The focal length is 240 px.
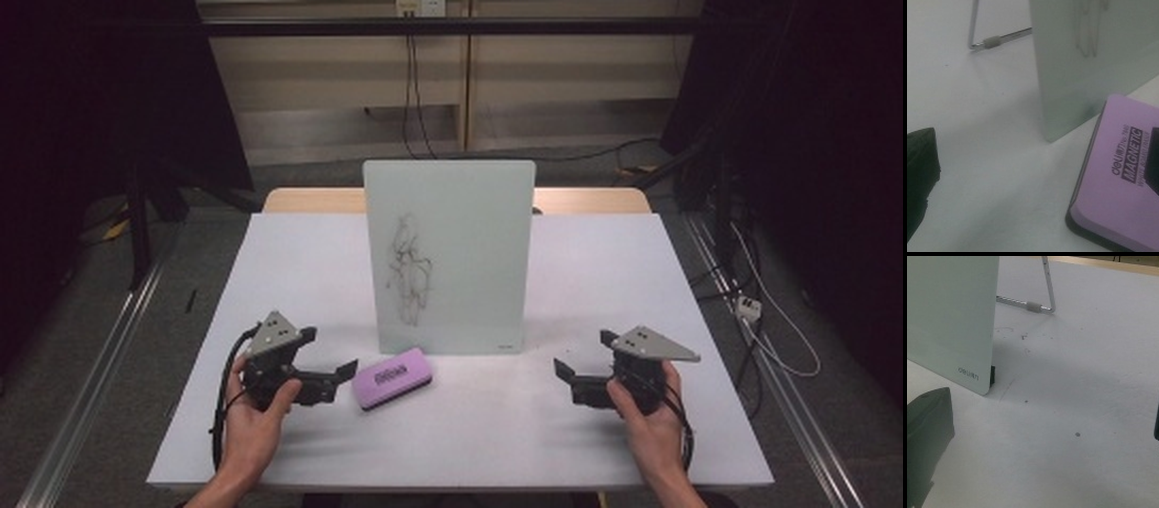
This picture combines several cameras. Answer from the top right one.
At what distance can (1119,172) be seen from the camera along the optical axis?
0.15 meters

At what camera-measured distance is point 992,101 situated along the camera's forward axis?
0.21m

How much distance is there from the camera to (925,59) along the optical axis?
0.763 ft

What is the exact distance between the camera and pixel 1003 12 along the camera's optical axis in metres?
0.33

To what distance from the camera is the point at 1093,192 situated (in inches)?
5.32

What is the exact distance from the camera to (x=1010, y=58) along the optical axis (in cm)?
25.5

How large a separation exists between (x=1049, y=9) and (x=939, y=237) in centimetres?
14.6

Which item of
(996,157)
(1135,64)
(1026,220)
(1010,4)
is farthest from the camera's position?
(1010,4)

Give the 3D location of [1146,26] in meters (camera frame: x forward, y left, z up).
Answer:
(0.219, -0.101, 0.089)

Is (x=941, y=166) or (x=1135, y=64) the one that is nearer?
(x=941, y=166)

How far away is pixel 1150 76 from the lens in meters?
0.26

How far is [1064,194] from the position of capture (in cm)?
16.0

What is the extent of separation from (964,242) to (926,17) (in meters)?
0.27

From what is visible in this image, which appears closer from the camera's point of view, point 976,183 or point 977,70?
point 976,183

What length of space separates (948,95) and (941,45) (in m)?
0.08

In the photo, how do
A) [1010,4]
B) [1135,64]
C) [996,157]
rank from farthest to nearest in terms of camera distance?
1. [1010,4]
2. [1135,64]
3. [996,157]

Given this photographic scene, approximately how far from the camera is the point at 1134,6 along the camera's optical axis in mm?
195

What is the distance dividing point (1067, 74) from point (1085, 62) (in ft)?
0.07

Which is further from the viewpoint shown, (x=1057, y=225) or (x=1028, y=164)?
(x=1028, y=164)

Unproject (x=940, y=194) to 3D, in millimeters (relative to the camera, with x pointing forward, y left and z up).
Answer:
(146, 58, -43)

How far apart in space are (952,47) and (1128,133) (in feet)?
0.65

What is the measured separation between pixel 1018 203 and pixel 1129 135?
0.09 meters

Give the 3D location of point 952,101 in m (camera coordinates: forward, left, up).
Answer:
(0.201, 0.070, 0.021)
